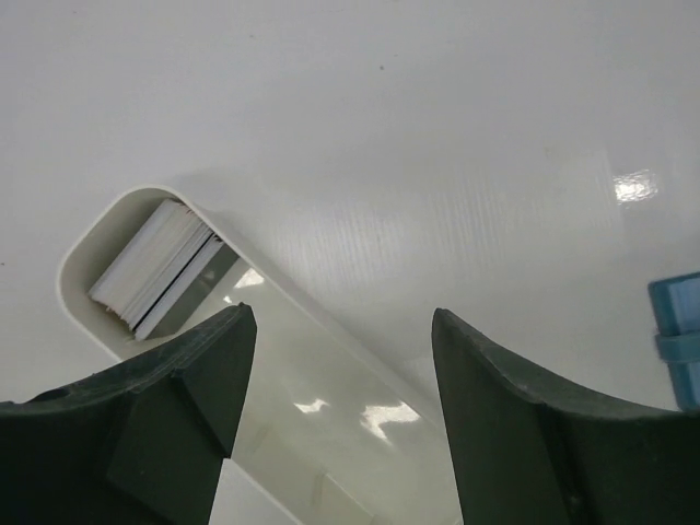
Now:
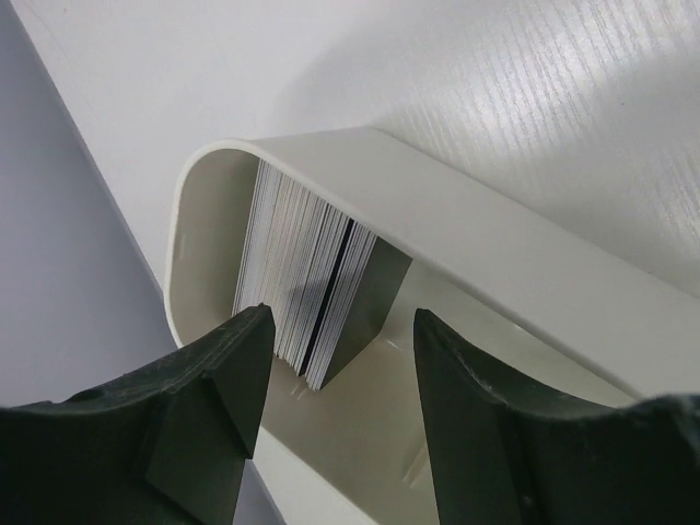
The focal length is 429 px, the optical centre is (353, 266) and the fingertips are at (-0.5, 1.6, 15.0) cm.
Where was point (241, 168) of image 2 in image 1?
[148, 205]
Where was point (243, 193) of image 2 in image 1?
[136, 222]
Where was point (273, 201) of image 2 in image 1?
[162, 224]
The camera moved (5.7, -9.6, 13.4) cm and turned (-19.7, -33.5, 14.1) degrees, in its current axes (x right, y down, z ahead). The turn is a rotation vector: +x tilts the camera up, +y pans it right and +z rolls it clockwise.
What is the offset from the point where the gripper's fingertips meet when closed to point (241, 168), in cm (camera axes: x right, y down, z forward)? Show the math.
Match in image 1: (148, 205)
Lens distortion: small
Corrected for the turn = (148, 205) rotated by (19.7, 33.5, -14.1) degrees = (380, 76)
Disparity in x = 380 − 241 = 139 px
Pixels from centre = 380 − 353 = 27 px
Depth = (focal length × move right − pixels from centre × move ahead) / disparity = (429 × 5.7 − 27 × 13.4) / 139 = (2445.3 − 361.8) / 139 = 2083.5 / 139 = 15.0 cm
Right of the camera = (x − centre x) × depth / focal length = (241 − 353) × 15.0 / 429 = -3.9 cm
Down from the camera = (y − centre y) × depth / focal length = (168 − 266) × 15.0 / 429 = -3.4 cm
Offset = (right, down, depth) − fingertips = (-3.9, -3.4, 15.0) − (-0.5, 1.6, 15.0) = (-3.4, -5.0, 0.0) cm
Would closing now pinch that exact spot? no
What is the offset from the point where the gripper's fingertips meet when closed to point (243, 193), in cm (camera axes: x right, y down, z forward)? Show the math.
Match in image 1: (136, 222)
Lens distortion: small
Corrected for the turn = (136, 222) rotated by (19.7, 33.5, -14.1) degrees = (375, 97)
Disparity in x = 375 − 243 = 132 px
Pixels from centre = 375 − 353 = 22 px
Depth = (focal length × move right − pixels from centre × move ahead) / disparity = (429 × 5.7 − 22 × 13.4) / 132 = (2445.3 − 294.8) / 132 = 2150.5 / 132 = 16.3 cm
Right of the camera = (x − centre x) × depth / focal length = (243 − 353) × 16.3 / 429 = -4.2 cm
Down from the camera = (y − centre y) × depth / focal length = (193 − 266) × 16.3 / 429 = -2.8 cm
Offset = (right, down, depth) − fingertips = (-4.2, -2.8, 16.3) − (-0.5, 1.6, 15.0) = (-3.7, -4.4, 1.3) cm
Would closing now pinch that exact spot? no
